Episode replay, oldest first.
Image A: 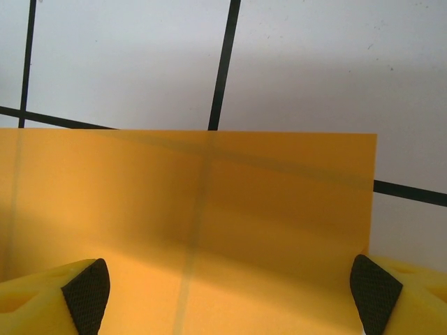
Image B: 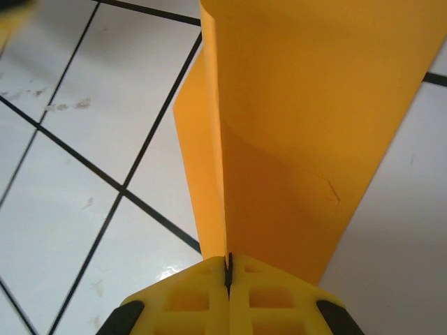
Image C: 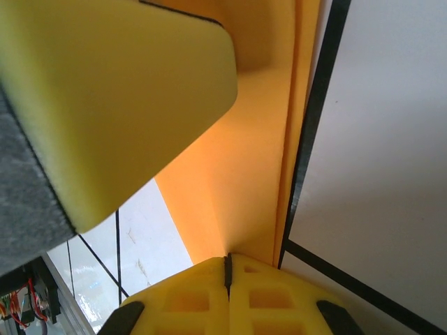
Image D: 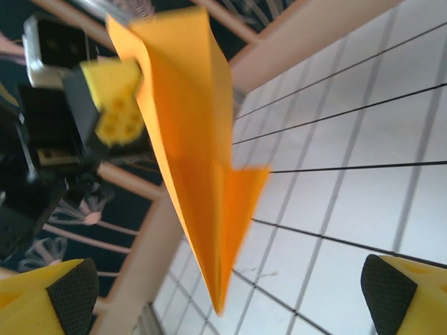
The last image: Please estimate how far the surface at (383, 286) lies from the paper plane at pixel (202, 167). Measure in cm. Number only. 12.8
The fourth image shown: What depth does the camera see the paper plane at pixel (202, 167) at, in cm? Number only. 18.7
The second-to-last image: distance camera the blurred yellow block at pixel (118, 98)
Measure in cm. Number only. 4.0
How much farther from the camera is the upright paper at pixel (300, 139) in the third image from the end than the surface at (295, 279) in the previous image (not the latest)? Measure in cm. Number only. 3.8
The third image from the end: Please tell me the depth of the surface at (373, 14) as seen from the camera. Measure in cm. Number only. 10.7
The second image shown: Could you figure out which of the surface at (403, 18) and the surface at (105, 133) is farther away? surface at (105, 133)
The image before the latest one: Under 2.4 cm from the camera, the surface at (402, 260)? No.
